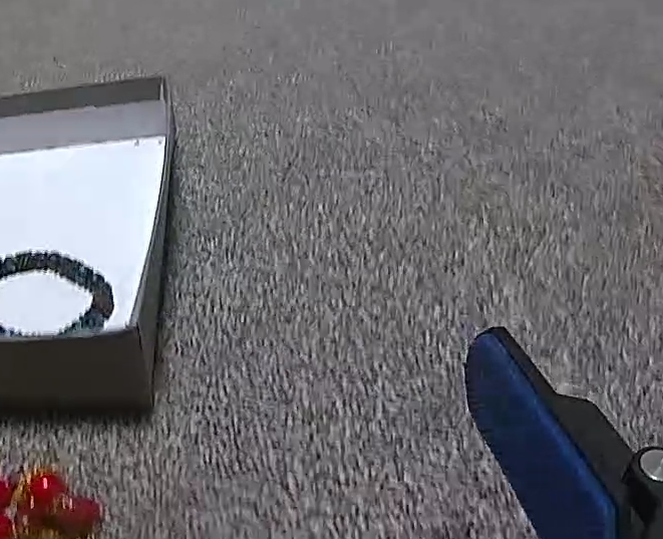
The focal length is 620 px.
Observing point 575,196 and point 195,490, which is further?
point 575,196

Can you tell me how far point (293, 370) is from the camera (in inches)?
7.85

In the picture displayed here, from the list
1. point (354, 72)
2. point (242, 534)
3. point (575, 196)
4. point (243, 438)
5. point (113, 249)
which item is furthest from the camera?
point (354, 72)

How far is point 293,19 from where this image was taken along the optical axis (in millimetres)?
482

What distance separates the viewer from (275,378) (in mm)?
196

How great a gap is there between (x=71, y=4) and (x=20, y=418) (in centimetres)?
51.5

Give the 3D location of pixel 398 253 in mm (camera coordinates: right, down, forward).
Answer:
(27, -6, 247)

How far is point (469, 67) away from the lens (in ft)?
1.314

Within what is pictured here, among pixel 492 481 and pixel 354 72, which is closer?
pixel 492 481

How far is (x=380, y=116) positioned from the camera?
0.345 meters

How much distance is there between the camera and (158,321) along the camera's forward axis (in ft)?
0.718

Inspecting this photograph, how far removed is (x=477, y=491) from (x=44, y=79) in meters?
0.401

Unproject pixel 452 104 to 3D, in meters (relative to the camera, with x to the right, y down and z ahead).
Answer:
(0.074, -0.095, 0.355)

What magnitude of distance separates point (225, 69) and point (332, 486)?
0.320m

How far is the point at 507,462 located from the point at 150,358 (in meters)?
0.123

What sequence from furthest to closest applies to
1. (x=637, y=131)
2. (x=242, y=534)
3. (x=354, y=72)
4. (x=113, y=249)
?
1. (x=354, y=72)
2. (x=637, y=131)
3. (x=113, y=249)
4. (x=242, y=534)

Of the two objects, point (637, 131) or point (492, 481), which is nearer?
point (492, 481)

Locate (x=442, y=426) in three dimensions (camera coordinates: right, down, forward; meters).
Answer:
(0.034, 0.047, 0.179)

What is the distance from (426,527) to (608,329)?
9.9cm

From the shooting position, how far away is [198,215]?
0.273 m

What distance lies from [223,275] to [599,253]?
154 mm

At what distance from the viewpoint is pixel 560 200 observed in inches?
10.74

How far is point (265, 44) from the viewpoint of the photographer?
44.1 centimetres
